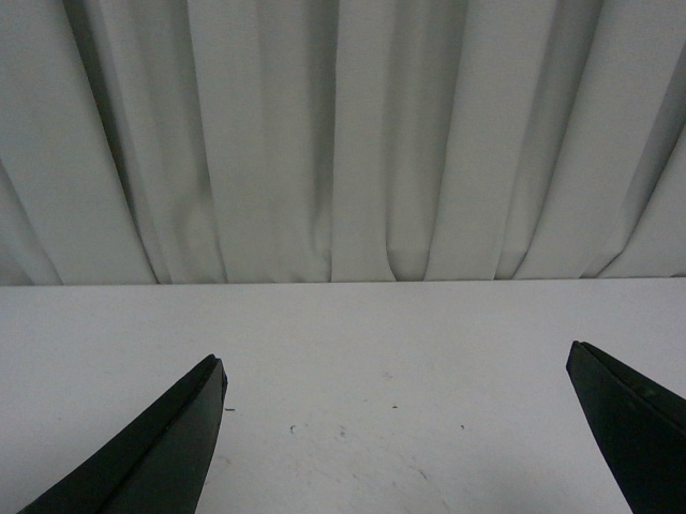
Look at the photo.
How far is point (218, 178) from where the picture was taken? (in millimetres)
480 mm
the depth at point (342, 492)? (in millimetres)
334 mm
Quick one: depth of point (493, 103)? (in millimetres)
428 mm
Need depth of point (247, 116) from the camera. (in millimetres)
438 mm
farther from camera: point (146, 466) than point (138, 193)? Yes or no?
no
